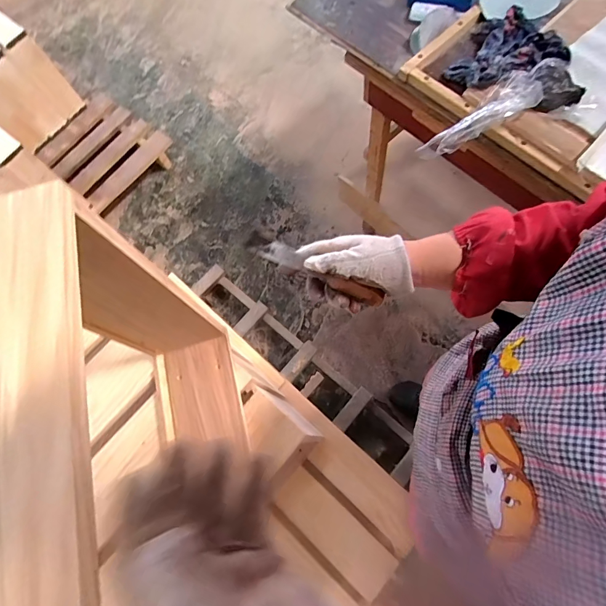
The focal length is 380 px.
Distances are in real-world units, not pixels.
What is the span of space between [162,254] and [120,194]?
346 mm

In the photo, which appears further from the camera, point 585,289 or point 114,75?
point 114,75

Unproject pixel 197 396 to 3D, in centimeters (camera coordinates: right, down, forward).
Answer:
(-15.0, 13.5, 54.3)

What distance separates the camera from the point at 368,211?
4.347ft

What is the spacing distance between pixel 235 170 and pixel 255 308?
704mm

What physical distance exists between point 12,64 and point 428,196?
168.1cm

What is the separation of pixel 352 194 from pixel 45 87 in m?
1.332

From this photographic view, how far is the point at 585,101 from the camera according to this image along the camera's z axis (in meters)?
0.654

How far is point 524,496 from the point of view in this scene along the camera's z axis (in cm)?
25.1

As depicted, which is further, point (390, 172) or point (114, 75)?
point (114, 75)

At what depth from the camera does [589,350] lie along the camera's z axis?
232 millimetres

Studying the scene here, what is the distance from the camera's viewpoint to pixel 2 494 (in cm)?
18.8

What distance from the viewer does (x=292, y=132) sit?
1.848 meters

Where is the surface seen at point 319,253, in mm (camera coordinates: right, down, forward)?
(19, -55, 421)

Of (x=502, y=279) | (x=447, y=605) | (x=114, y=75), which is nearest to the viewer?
(x=502, y=279)

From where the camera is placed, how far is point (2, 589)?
0.173 metres

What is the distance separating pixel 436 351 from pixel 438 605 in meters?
0.802

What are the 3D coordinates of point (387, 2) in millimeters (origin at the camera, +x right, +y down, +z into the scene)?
(187, -658, 836)

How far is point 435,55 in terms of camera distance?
2.543ft

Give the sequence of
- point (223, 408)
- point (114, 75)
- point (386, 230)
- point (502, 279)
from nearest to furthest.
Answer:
point (502, 279), point (223, 408), point (386, 230), point (114, 75)

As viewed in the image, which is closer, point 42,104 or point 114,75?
point 42,104

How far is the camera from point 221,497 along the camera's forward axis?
8.72 inches

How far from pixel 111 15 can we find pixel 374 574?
2.688 meters
